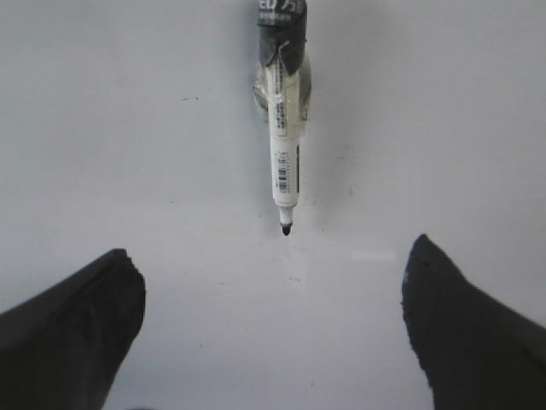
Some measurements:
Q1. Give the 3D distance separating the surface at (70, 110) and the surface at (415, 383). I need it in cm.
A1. About 30.8 cm

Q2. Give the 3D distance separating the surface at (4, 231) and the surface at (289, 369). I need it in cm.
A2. About 21.3 cm

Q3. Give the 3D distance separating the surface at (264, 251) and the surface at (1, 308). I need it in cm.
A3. About 17.8 cm

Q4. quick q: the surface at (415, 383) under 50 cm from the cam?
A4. Yes

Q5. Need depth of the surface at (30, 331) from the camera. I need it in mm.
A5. About 71 mm

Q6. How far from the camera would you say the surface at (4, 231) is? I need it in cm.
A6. About 25.2 cm

